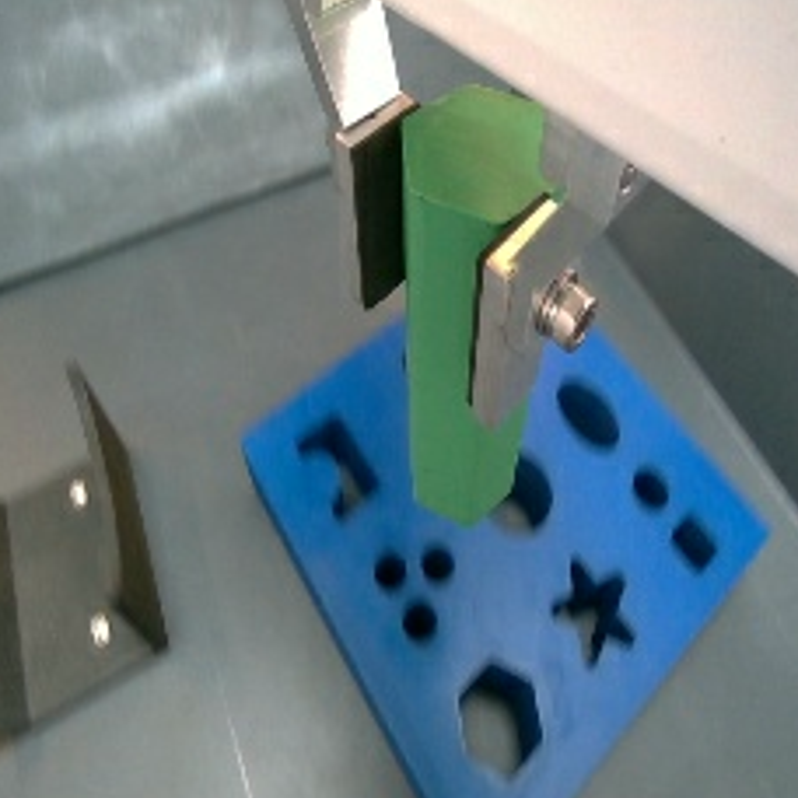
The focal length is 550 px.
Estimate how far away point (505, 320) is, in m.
0.11
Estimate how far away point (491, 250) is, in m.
0.11
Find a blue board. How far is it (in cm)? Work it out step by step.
Location: (603, 453)
Endpoints: (355, 671), (681, 429)
Apparent size = √((681 − 355)² + (671 − 429)²) = 406 px
Actual size ≈ 23.0 cm
Distance = focal length × actual size / apparent size = 550 × 23.0 / 406 = 31.2 cm
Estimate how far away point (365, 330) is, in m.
0.43
